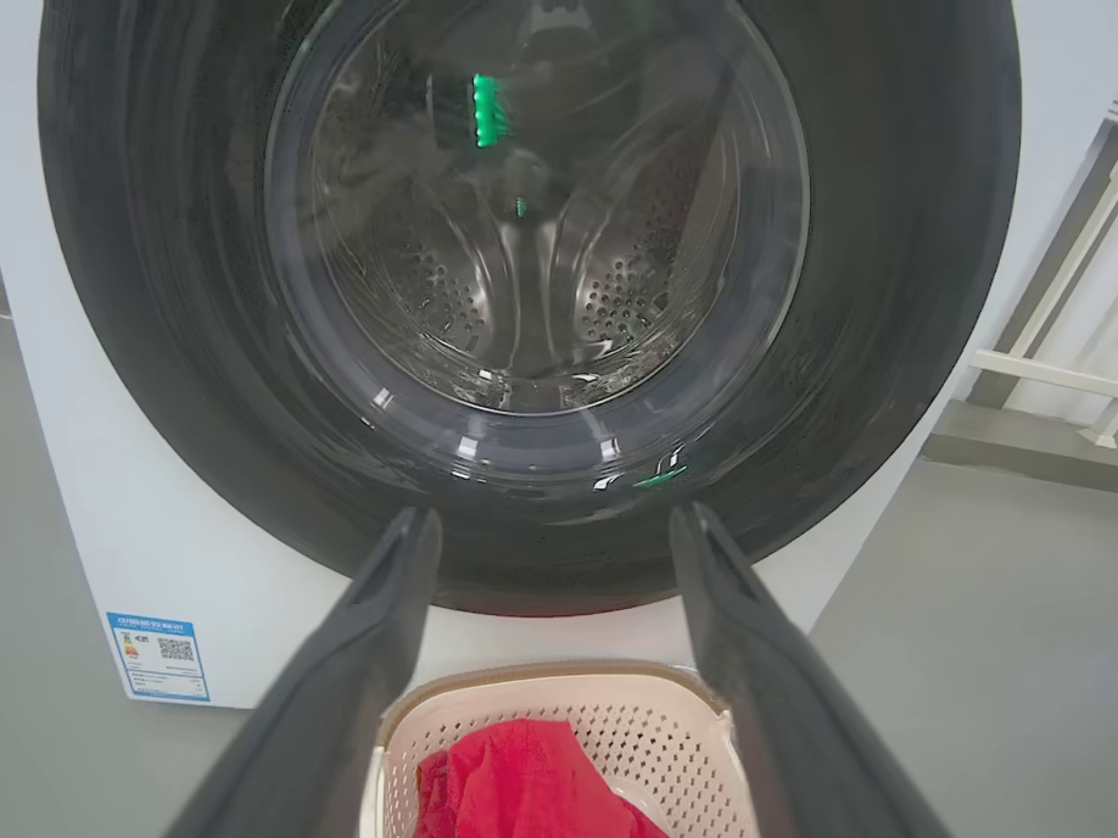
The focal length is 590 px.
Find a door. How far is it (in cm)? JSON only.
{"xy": [872, 306], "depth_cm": 32.3}
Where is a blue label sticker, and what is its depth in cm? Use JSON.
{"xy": [160, 657], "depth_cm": 48.5}
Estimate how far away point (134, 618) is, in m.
0.46
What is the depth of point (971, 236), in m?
0.29
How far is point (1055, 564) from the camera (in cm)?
105.4
